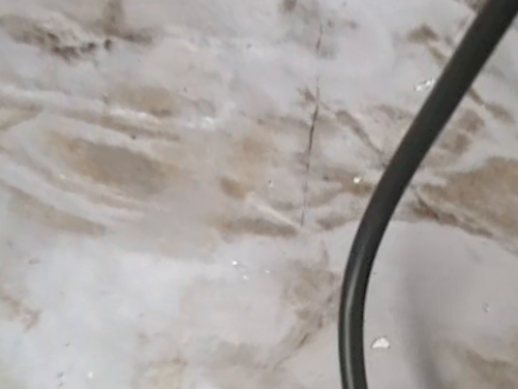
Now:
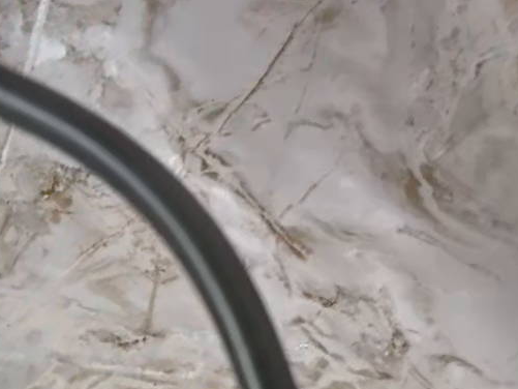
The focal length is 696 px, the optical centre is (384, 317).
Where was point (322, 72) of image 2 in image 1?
out of view
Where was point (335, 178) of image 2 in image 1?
out of view
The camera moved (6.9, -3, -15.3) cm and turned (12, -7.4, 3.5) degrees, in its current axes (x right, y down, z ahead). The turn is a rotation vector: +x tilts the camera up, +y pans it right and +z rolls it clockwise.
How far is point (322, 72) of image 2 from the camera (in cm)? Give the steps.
In image 1: out of view, so can't triangulate
Depth by eye ~ 36.2 cm
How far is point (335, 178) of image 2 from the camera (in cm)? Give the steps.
In image 1: out of view, so can't triangulate
Depth by eye ~ 34.5 cm
